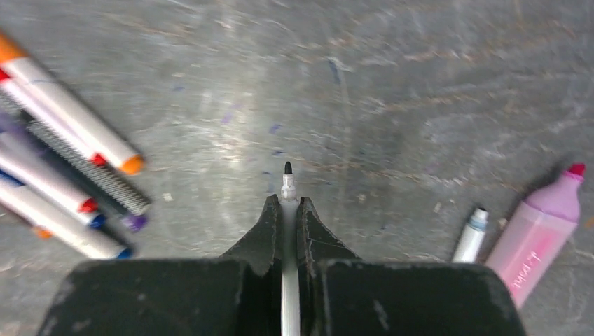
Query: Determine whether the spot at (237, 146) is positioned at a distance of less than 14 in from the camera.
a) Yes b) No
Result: a
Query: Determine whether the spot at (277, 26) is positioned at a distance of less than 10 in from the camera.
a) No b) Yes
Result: b
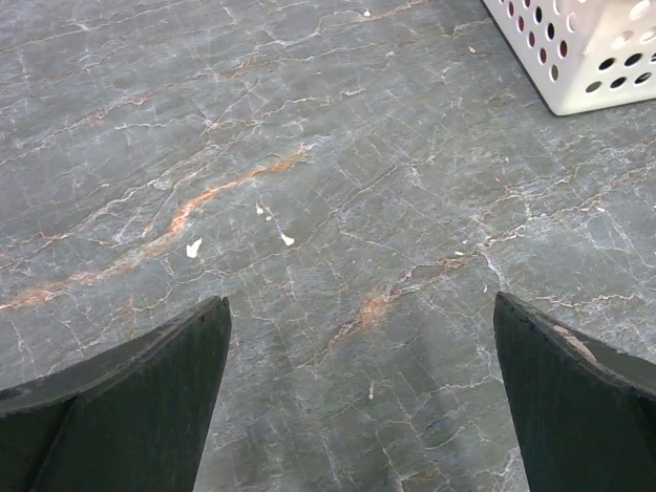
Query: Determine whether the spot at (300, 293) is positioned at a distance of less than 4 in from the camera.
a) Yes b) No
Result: b
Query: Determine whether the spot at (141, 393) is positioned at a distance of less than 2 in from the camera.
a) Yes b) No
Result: b
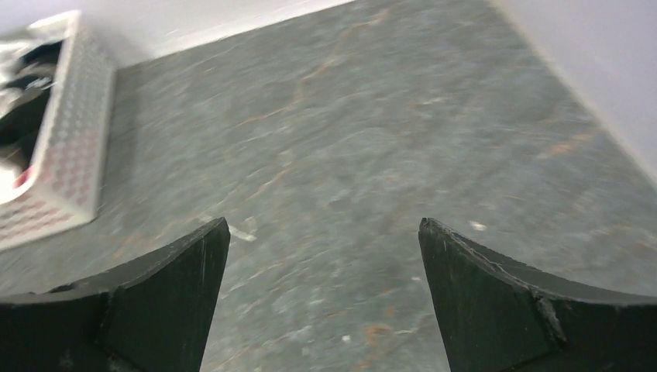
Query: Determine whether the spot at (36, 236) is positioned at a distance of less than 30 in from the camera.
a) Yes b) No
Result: a
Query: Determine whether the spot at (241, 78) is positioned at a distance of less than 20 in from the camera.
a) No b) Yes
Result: b
